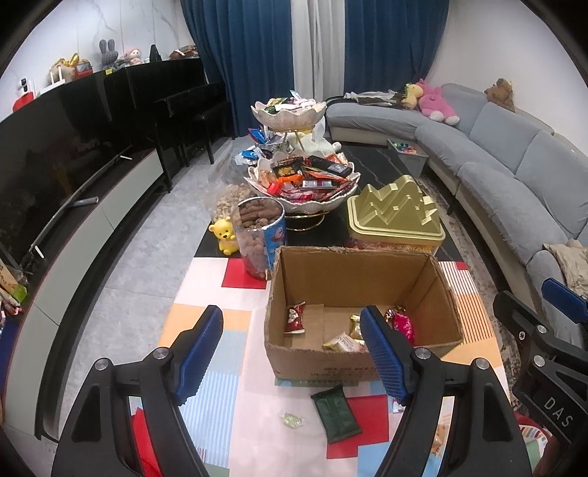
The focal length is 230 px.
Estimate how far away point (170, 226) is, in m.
1.286
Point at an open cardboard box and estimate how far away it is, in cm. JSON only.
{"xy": [360, 363], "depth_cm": 22.7}
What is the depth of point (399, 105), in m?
1.691
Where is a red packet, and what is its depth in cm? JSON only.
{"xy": [295, 318], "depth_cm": 36.7}
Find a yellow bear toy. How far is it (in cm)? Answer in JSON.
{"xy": [224, 237], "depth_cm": 48.6}
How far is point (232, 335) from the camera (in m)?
0.380
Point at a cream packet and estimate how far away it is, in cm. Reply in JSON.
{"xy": [342, 343], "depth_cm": 32.4}
